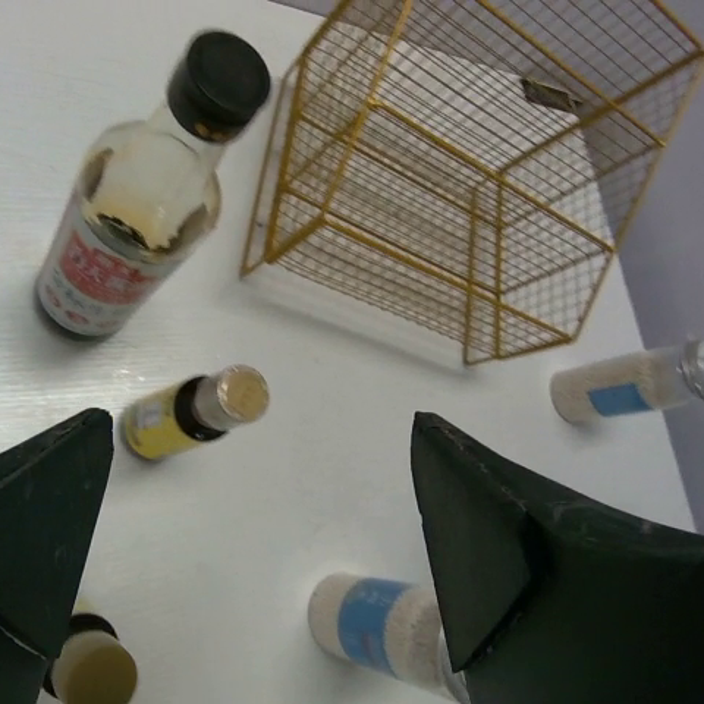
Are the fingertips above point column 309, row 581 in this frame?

Yes.

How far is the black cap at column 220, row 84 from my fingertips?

I'd put it at 114 mm.

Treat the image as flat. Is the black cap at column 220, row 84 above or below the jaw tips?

In the image, the black cap at column 220, row 84 is above the jaw tips.

